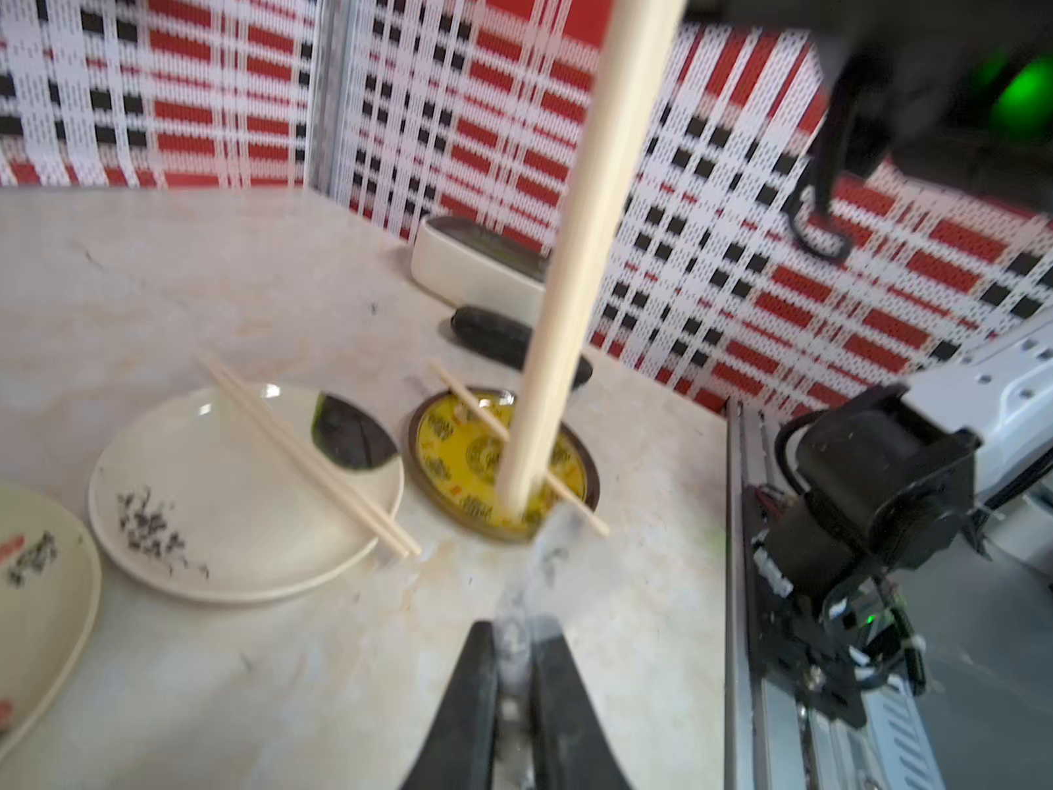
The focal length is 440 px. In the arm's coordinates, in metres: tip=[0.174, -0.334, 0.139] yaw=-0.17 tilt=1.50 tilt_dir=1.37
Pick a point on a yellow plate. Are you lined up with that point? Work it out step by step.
Yellow plate: at (454, 436)
Spot straight below the gripper: below the image
Gap right in the image ≈ -0.004 m
Gap up in the image ≈ 0.224 m
Image right, in the arm's axes = (cos(yaw), sin(yaw)) = (cos(-0.17), sin(-0.17)) = (0.986, -0.169)
Image up, in the arm's axes = (-sin(yaw), cos(yaw)) = (0.169, 0.986)
Move = gap right * image right + gap up * image up = -0.004 * (0.986, -0.169) + 0.224 * (0.169, 0.986) = (0.034, 0.222) m
Goal = tip + move = (0.174, -0.334) + (0.034, 0.222) = (0.208, -0.112) m
Length of the move = sqrt(0.034^2 + 0.222^2) = 0.225 m
Lined up (within 0.02 m)? 0.225 >= 0.02, so no
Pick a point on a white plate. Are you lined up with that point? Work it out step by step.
White plate: at (178, 477)
Spot straight below the gripper: below the image
Gap right in the image ≈ -0.148 m
Gap up in the image ≈ 0.130 m
Image right, in the arm's axes = (cos(yaw), sin(yaw)) = (cos(-0.17), sin(-0.17)) = (0.986, -0.169)
Image up, in the arm's axes = (-sin(yaw), cos(yaw)) = (0.169, 0.986)
Move = gap right * image right + gap up * image up = -0.148 * (0.986, -0.169) + 0.130 * (0.169, 0.986) = (-0.124, 0.153) m
Goal = tip + move = (0.174, -0.334) + (-0.124, 0.153) = (0.050, -0.181) m
Length of the move = sqrt((-0.124)^2 + 0.153^2) = 0.197 m
Lined up (within 0.02 m)? 0.197 >= 0.02, so no
